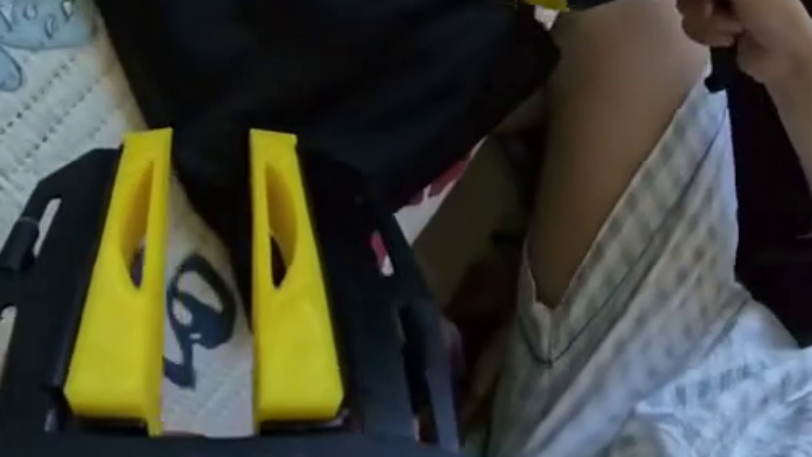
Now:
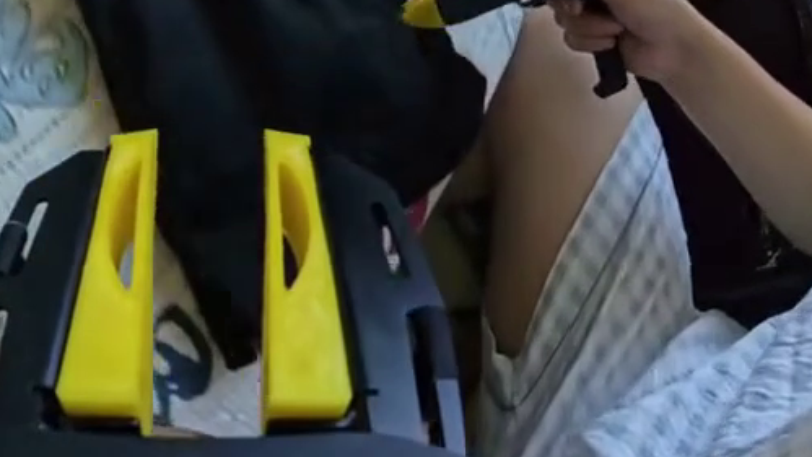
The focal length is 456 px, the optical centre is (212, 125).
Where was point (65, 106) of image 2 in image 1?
[74, 47]
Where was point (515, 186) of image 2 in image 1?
[570, 121]
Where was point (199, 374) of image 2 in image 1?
[223, 323]
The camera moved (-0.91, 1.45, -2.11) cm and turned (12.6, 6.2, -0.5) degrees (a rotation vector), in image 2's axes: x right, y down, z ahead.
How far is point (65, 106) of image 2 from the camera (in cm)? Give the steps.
Match in image 1: (74, 47)
Lens distortion: small
Corrected for the turn = (74, 47) rotated by (-12.6, -6.2, 0.5) degrees = (21, 146)
Shift in x = 21 - 65 = -44 px
Pixels from centre = 21 - 212 = -191 px
Depth = (focal length * move right - pixels from centre * move ahead) / shift = (456 * (-0.91) - (-191) * (-2.11)) / (-44) = (-414.96 - 403.01) / (-44) = -817.97 / (-44) = 18.6 cm
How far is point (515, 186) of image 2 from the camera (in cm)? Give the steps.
Match in image 1: (570, 121)
Lens distortion: too large to triangulate
Depth by eye ≈ 32.8 cm
